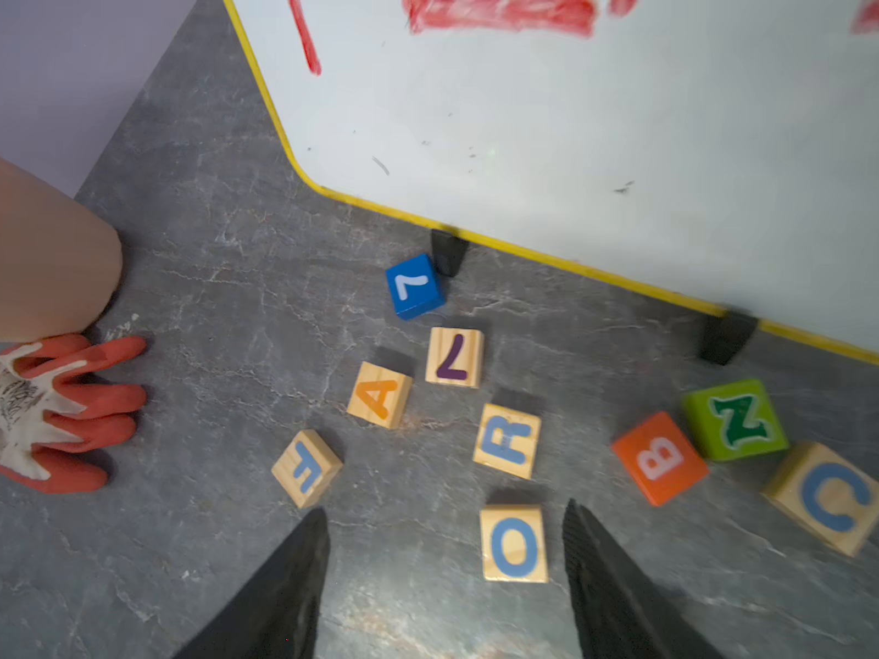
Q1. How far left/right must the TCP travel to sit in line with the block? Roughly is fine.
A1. Left 38 millimeters

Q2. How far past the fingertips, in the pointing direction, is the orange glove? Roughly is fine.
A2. 149 millimeters

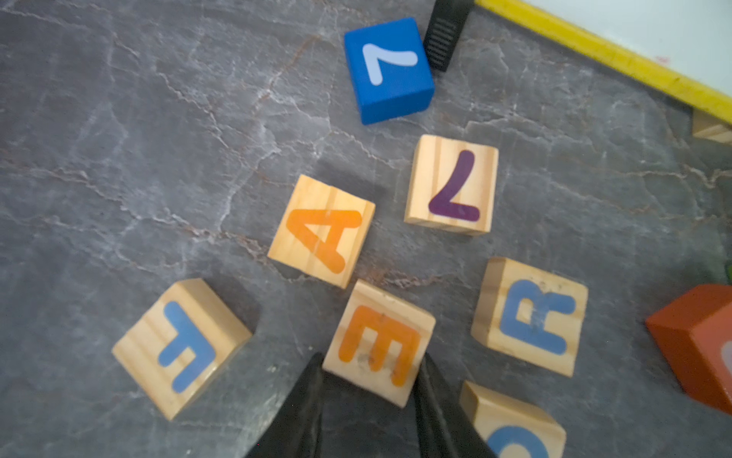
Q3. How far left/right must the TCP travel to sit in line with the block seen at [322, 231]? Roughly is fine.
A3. Left 16 millimeters

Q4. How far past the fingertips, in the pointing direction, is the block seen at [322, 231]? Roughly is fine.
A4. 16 millimeters

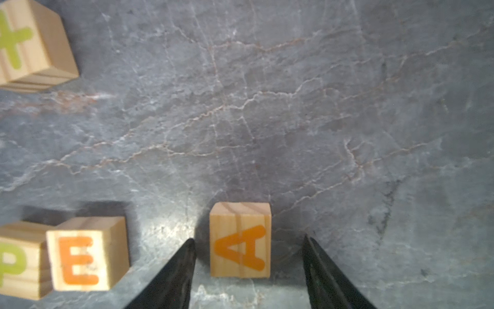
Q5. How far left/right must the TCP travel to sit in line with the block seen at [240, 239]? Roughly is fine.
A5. Left 4 millimeters

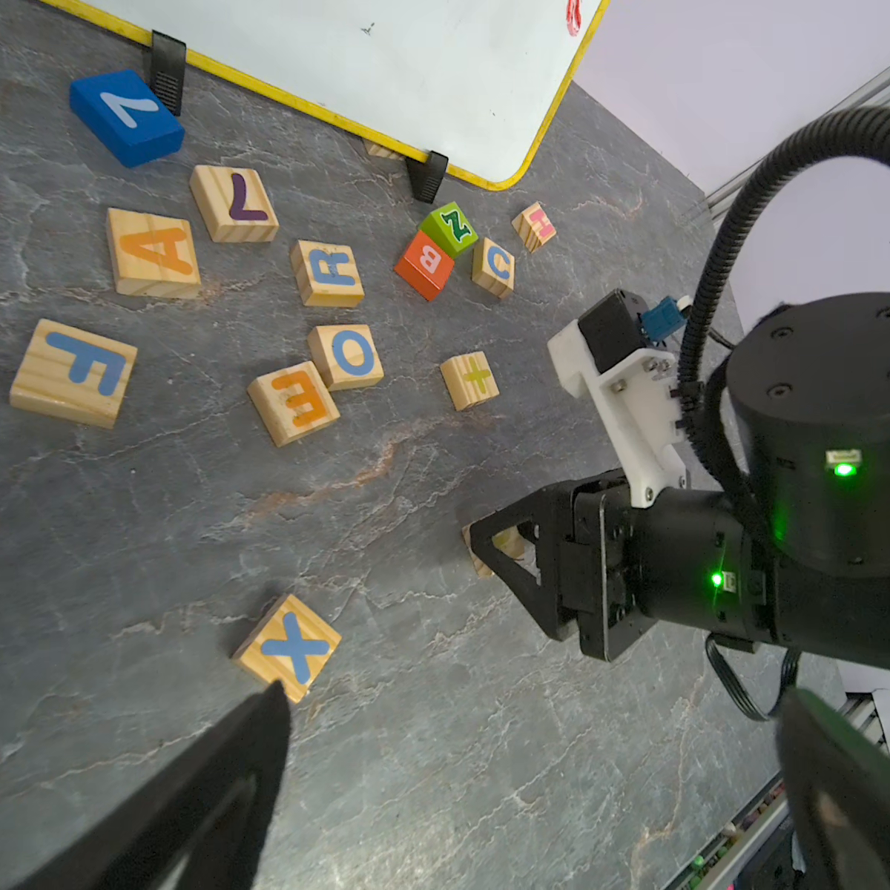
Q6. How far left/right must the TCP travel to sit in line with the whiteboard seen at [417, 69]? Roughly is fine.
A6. Left 61 millimeters

